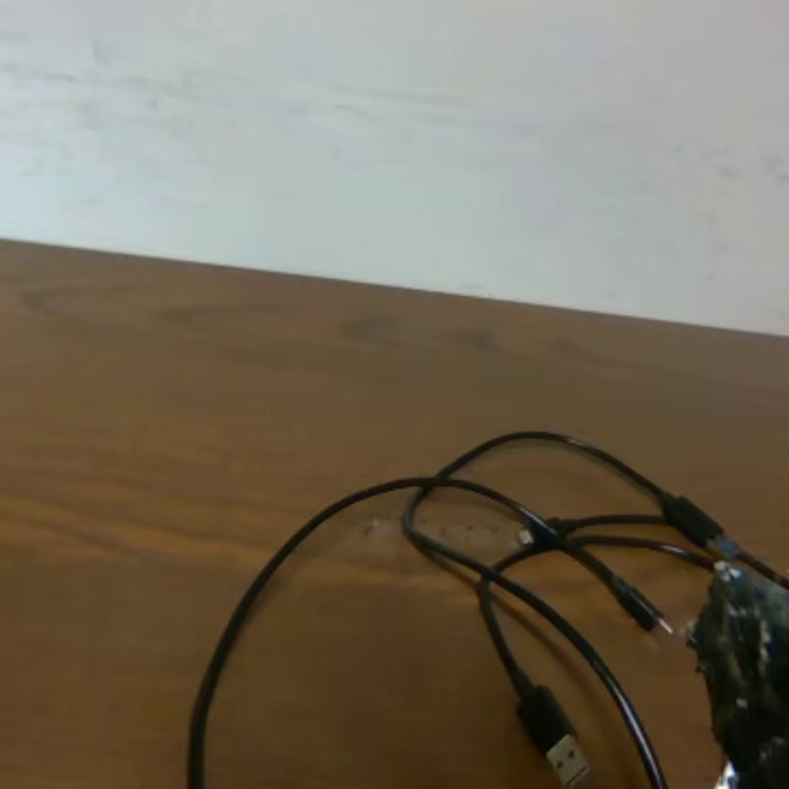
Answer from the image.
measured depth of the black USB plug at 540,711 - 27 cm.
EE-frame vertical error the black USB plug at 540,711 - Down 15 cm.
the black USB plug at 540,711 side relative to gripper (left/right) - Right.
